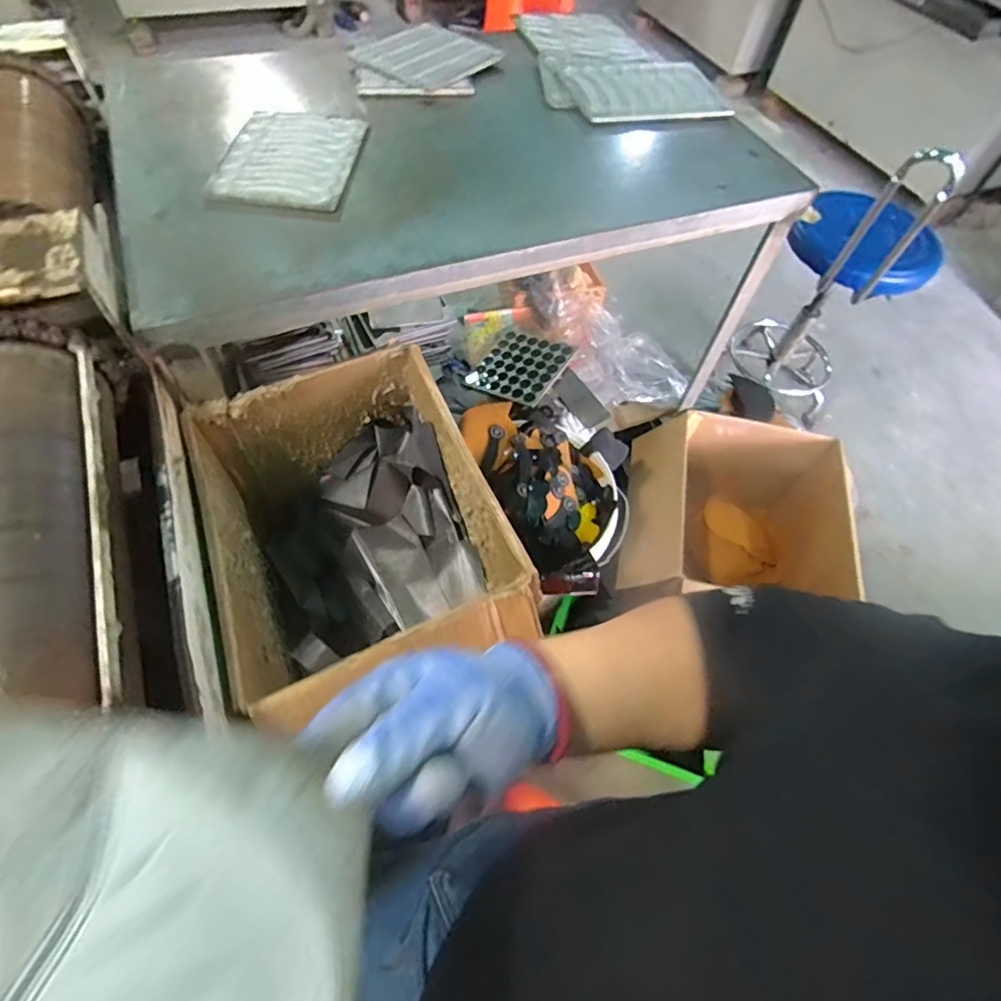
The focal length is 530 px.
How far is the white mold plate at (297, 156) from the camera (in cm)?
67.9
